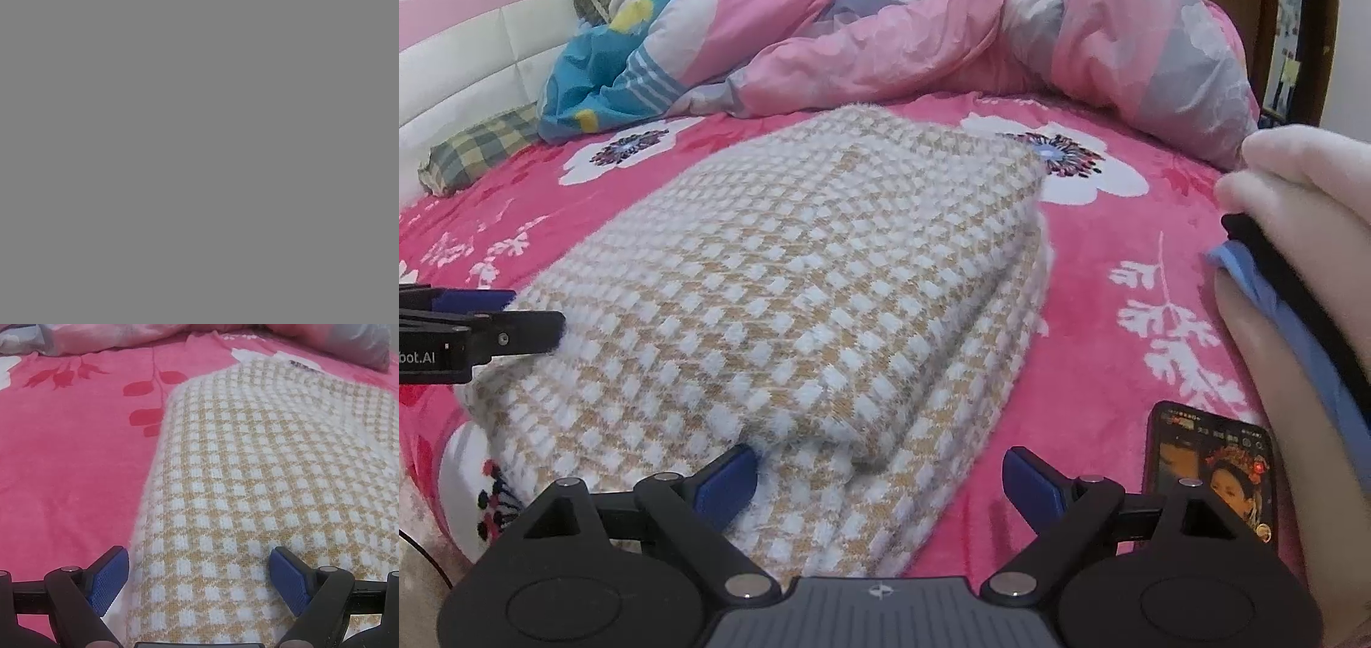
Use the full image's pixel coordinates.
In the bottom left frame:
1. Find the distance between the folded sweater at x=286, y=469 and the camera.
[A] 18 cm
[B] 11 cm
A
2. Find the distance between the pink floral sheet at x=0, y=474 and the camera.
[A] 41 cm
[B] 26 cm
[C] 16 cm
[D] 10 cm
B
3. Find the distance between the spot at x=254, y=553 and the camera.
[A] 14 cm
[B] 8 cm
A
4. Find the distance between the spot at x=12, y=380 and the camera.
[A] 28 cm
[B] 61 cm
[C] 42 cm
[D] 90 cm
C
